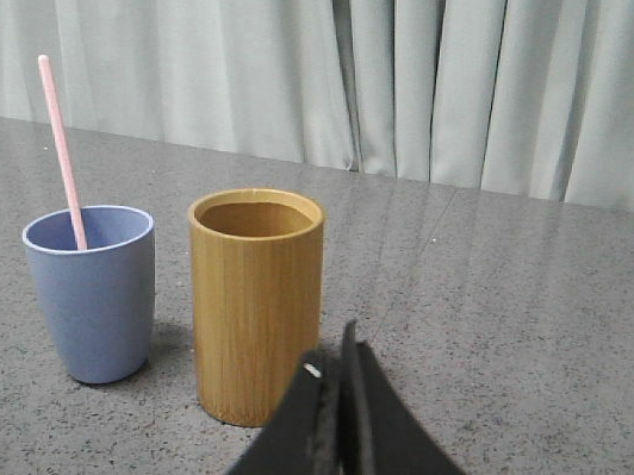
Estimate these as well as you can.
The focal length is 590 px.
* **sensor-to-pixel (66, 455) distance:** 0.344 m.
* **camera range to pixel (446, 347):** 0.458 m.
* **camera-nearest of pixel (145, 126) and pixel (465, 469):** Pixel (465, 469).
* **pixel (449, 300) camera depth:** 0.525 m.
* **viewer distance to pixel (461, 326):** 0.486 m.
